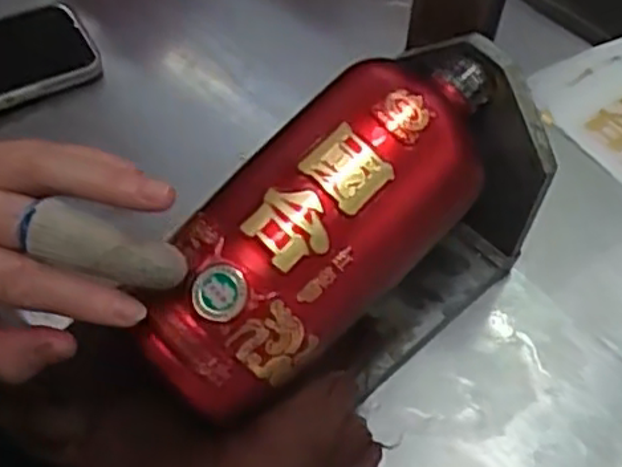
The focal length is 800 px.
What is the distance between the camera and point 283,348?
31.8cm

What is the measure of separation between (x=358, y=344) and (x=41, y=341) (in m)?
0.154

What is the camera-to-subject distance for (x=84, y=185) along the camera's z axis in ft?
0.957

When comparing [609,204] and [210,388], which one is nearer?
[210,388]

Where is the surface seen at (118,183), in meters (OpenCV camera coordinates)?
(-0.070, -0.018, 0.290)

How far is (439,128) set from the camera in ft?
1.051

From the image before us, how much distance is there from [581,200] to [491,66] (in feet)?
0.488

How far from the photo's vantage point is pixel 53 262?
0.959 ft

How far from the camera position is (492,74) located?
345 millimetres

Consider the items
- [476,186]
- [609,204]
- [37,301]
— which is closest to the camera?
[37,301]

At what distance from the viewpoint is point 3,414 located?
343 millimetres

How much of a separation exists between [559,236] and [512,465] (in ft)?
0.430

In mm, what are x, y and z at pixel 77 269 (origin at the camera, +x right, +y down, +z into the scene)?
(-86, 14, 295)

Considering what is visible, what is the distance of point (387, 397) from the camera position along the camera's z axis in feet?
1.312

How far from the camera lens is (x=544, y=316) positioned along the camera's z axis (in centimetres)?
41.9

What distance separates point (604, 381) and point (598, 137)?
15.9 centimetres

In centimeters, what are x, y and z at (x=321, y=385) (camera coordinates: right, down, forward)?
(0.5, 6.8, 35.4)

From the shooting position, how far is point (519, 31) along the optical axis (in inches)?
19.47

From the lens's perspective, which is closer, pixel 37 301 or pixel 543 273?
pixel 37 301

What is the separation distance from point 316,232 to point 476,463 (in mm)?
152

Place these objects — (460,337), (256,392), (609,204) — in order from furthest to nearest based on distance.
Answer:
(609,204), (460,337), (256,392)

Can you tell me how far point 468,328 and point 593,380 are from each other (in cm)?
6.7

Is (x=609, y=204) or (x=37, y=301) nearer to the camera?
(x=37, y=301)
